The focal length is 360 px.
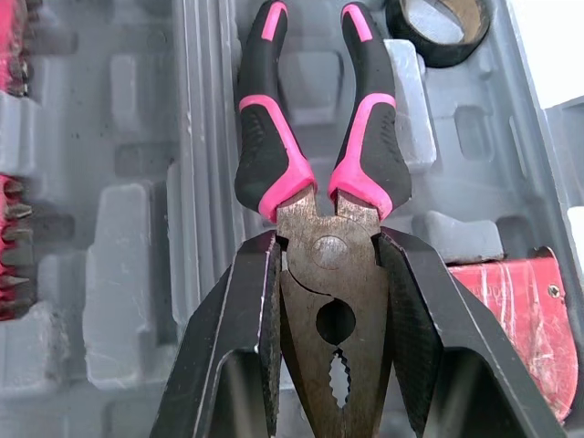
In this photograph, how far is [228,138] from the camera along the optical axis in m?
0.12

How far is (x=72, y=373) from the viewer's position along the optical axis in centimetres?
10.8

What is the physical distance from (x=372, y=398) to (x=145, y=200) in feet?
0.30

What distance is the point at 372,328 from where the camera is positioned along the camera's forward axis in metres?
0.08

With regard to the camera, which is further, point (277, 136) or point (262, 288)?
point (277, 136)

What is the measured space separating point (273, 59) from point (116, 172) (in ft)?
0.22

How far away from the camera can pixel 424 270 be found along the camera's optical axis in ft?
0.23

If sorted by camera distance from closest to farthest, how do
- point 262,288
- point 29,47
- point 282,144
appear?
point 262,288 < point 282,144 < point 29,47

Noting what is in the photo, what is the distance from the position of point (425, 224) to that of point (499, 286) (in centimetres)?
3.1

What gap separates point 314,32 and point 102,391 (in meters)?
0.15

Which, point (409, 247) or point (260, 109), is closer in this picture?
point (409, 247)

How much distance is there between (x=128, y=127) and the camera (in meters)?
0.13

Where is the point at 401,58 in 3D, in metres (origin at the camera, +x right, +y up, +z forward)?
(0.042, 0.062, 0.138)

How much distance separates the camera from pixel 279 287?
0.08 meters

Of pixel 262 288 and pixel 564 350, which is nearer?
pixel 262 288

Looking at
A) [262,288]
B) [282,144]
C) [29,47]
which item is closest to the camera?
[262,288]

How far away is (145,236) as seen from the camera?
11.6 cm

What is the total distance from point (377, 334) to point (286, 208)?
3.7cm

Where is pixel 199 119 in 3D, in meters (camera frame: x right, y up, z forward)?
(-0.032, 0.034, 0.124)

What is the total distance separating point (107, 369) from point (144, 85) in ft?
0.32

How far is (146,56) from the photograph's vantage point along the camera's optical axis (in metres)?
0.13

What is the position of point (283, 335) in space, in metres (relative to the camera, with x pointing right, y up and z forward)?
(-0.002, -0.027, 0.082)

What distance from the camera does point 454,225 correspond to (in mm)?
125
